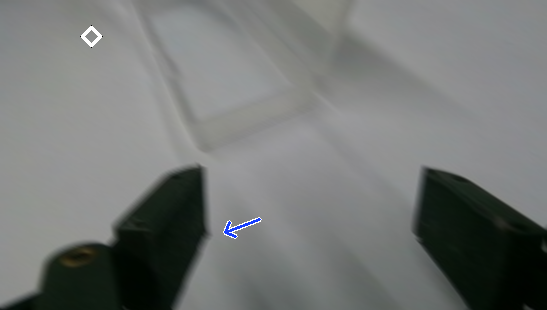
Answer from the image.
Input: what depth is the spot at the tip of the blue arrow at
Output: The spot at the tip of the blue arrow sits about 0.135 meters away.
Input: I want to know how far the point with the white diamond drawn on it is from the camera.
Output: Approximately 0.252 meters.
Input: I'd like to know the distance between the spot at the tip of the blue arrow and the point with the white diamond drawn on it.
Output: About 0.211 meters apart.
